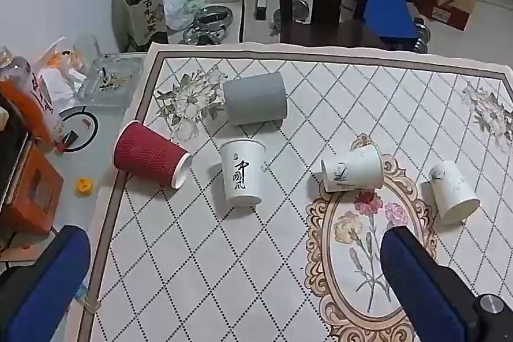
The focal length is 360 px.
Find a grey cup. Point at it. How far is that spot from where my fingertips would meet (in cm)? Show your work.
Where the fingertips would meet: at (231, 217), depth ≈ 13.1 cm
Grey cup: at (255, 98), depth ≈ 59.0 cm
Ahead = object depth - fingertip depth = 59.0 - 13.1 = 45.9 cm
Right of the fingertips ≈ 3.8 cm
Down from the fingertips ≈ -7.7 cm
Total distance = √(ahead² + right² + down²) = √(45.9² + 3.8² + (-7.7)²) = 46.7 cm
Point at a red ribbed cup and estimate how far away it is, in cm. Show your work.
Location: (151, 155)
Opposite edges: (141, 179), (163, 136)
Span in pixels = √((163 - 141)² + (179 - 136)²) = 48 px
True span ≈ 7.6 cm
Distance = focal length × true span / span in pixels = 360 × 7.6 / 48 = 57.0 cm
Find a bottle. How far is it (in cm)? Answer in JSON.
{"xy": [23, 109], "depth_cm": 55.0}
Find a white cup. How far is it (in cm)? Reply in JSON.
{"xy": [352, 168], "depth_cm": 51.0}
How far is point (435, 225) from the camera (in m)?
0.495
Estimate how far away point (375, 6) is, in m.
1.686
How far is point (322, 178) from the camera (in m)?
0.567
